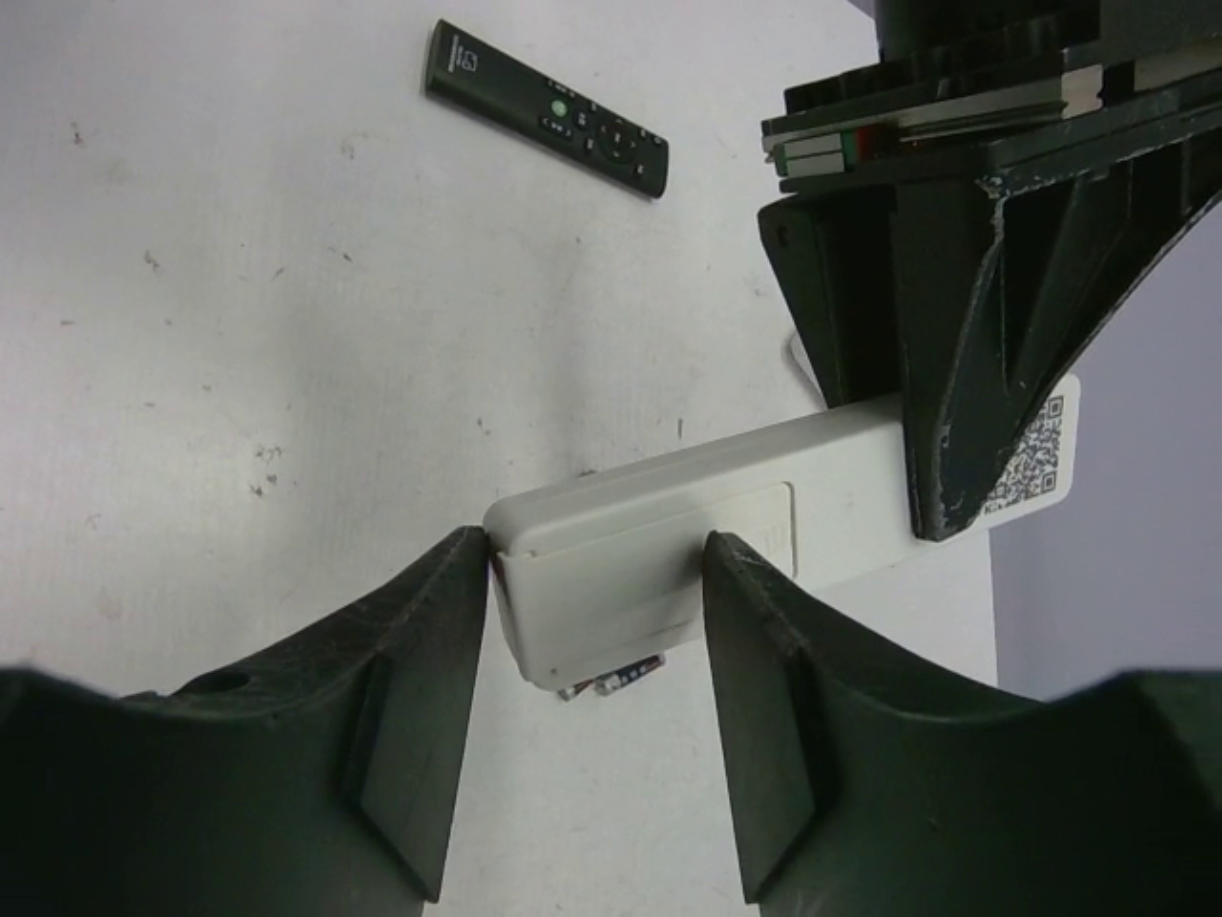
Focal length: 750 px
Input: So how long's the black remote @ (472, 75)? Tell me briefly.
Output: Approximately 150 mm.
